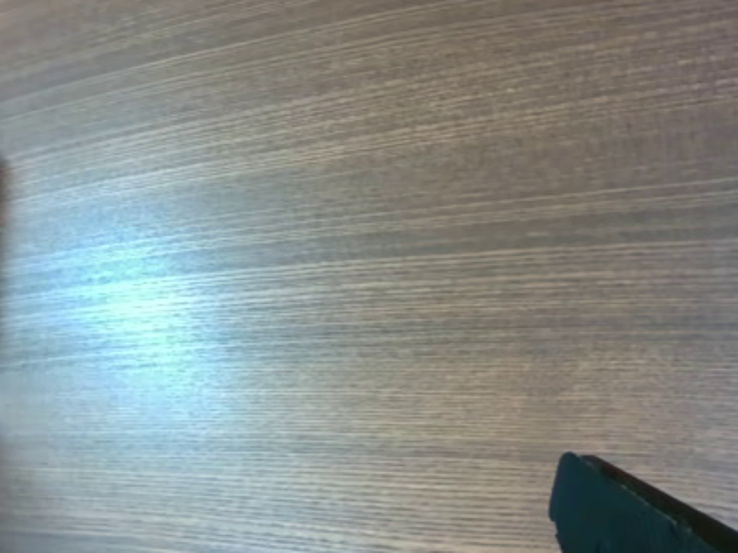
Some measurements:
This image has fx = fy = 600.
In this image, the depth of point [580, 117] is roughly 30 cm.
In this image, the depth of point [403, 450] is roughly 31 cm.
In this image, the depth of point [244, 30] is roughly 34 cm.
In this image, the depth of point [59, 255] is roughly 36 cm.
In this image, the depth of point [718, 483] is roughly 28 cm.
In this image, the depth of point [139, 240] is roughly 34 cm.
